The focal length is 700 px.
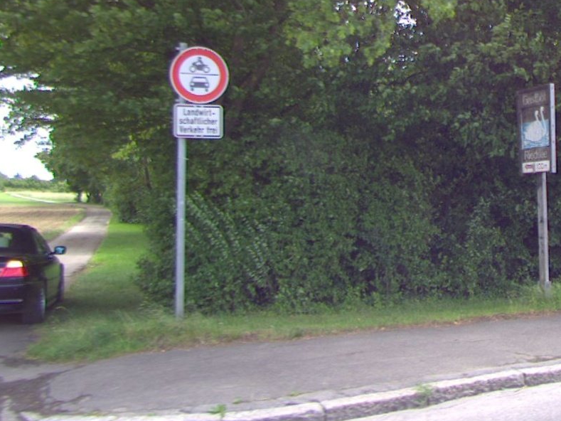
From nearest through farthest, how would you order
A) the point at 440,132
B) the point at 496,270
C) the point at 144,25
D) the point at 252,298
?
1. the point at 144,25
2. the point at 252,298
3. the point at 496,270
4. the point at 440,132

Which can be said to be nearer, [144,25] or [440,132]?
[144,25]

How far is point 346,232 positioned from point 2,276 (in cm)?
496

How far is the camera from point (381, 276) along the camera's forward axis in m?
11.3

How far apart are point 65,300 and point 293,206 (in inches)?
165

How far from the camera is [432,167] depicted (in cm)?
1242

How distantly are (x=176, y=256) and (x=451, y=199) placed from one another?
6186 mm

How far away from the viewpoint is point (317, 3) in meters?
6.69

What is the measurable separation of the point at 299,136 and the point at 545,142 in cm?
383

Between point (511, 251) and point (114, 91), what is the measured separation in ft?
24.0

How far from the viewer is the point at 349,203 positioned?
10.9 metres

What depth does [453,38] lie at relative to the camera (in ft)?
39.2

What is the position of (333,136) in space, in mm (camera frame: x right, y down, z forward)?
(822, -1107, 10904)

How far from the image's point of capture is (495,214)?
13550mm

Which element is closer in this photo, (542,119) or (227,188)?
(542,119)

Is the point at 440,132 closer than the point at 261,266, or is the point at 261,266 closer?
the point at 261,266

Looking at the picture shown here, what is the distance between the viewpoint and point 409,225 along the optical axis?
37.0 feet

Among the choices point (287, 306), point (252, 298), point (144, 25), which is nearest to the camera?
point (144, 25)

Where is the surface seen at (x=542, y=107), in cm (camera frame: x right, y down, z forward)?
(341, -131, 875)

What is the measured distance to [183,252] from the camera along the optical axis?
1051 cm

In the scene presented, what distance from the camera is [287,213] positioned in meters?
10.8

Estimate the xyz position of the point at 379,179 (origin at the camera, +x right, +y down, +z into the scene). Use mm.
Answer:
(1577, -472, 11275)

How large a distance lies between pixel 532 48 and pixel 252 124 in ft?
14.3
